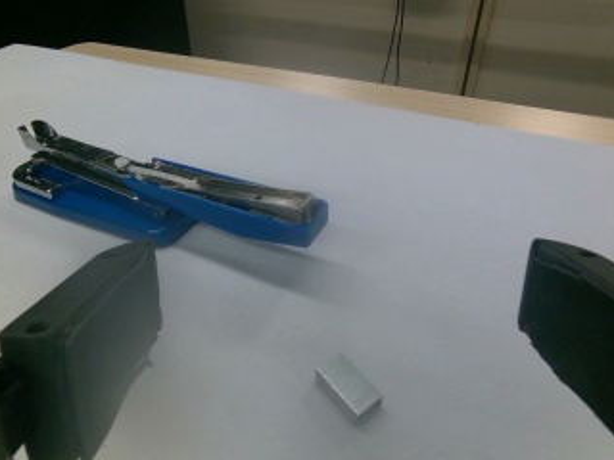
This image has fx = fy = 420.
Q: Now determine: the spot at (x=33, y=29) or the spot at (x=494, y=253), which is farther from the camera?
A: The spot at (x=33, y=29) is deeper.
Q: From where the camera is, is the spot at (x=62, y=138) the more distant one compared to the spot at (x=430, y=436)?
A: Yes
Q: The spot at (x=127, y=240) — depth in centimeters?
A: Maybe 23.4 centimeters.
